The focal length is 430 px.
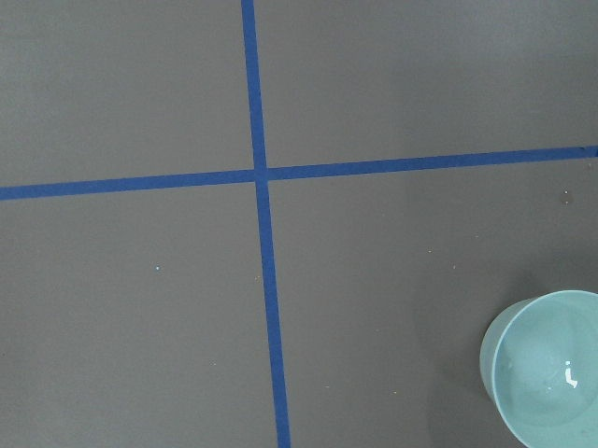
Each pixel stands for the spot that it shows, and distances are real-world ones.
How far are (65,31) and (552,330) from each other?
0.459m

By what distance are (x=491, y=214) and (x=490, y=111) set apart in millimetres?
84

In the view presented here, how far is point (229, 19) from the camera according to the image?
352 mm

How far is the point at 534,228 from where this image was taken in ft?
1.145

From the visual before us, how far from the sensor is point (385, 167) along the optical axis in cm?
34.8

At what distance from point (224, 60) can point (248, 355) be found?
0.777ft

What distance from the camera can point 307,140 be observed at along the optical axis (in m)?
0.348

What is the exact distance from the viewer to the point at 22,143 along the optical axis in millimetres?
346

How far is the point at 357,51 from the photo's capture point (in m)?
0.353

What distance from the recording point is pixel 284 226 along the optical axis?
0.345m

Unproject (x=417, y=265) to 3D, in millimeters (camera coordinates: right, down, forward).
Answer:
(94, 32, 346)

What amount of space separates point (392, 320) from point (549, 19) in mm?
281

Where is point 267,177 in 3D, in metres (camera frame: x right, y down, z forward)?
(-0.025, -0.039, 0.347)

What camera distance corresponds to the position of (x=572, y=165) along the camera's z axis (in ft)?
1.154

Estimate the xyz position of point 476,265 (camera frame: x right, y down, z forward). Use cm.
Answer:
(14.2, 3.2, 34.7)

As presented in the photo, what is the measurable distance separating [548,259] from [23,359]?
16.66 inches

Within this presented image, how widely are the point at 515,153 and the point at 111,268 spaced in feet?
1.102

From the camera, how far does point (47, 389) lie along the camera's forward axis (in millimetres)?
337
